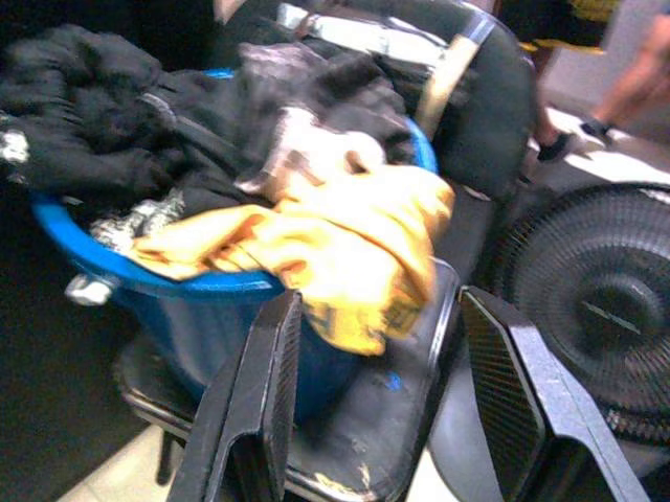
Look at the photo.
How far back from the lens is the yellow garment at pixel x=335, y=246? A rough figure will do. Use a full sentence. The depth of the yellow garment at pixel x=335, y=246 is 237 millimetres.
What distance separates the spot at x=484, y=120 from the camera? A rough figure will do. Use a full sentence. The spot at x=484, y=120 has a depth from the camera of 483 millimetres.
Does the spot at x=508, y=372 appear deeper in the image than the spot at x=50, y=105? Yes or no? No
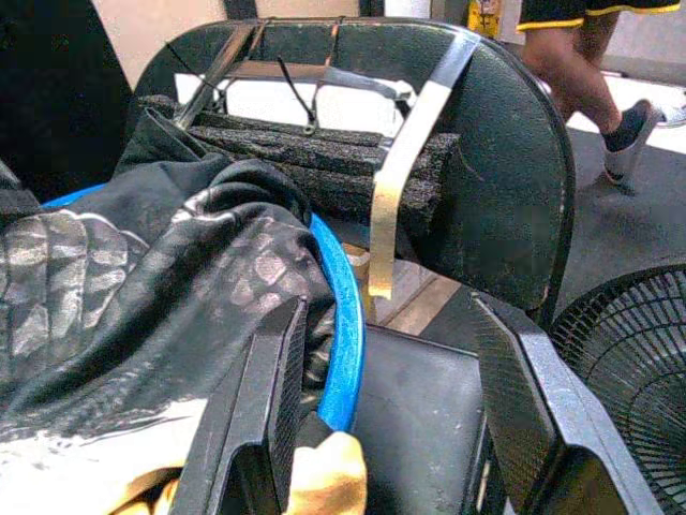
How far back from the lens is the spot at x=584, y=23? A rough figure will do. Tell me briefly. The depth of the spot at x=584, y=23 is 953 millimetres.
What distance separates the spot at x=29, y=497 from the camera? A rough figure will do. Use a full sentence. The spot at x=29, y=497 has a depth from the camera of 129 millimetres.
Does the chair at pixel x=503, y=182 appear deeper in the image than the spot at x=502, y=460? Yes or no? Yes
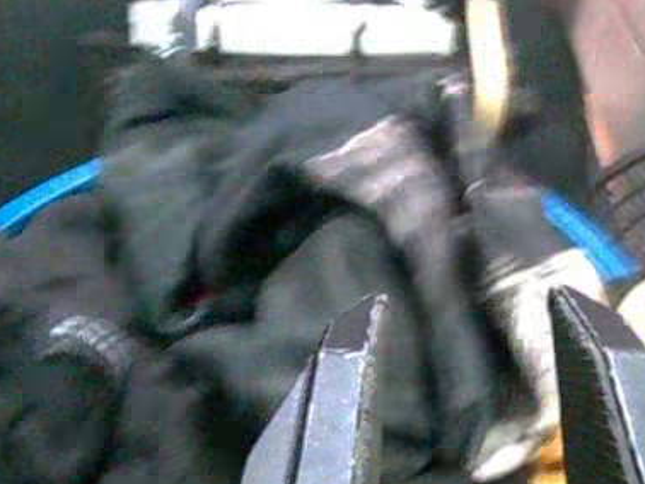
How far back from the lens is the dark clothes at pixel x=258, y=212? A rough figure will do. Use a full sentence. The depth of the dark clothes at pixel x=258, y=212 is 246 millimetres.
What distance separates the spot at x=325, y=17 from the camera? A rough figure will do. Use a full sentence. The spot at x=325, y=17 has a depth from the camera of 402 millimetres.
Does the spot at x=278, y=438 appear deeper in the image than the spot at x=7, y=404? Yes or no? No
